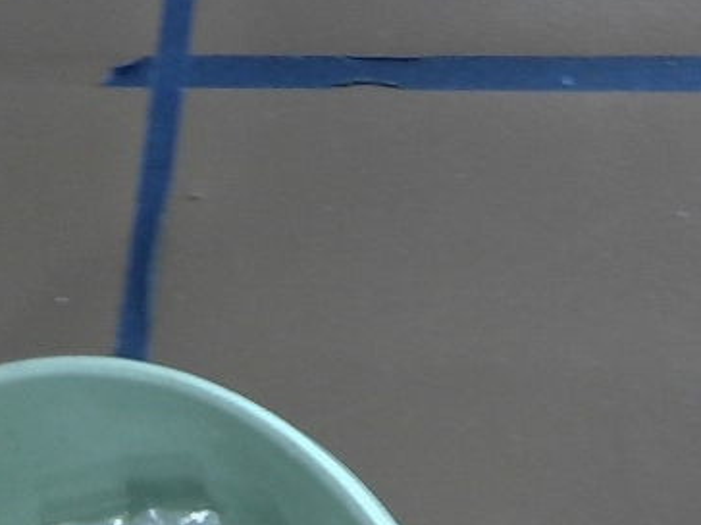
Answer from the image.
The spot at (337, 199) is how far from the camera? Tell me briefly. Close to 25 cm.
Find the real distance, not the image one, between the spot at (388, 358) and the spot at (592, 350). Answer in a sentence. That's roughly 5 cm.
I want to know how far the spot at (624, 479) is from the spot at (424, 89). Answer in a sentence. I get 12 cm.
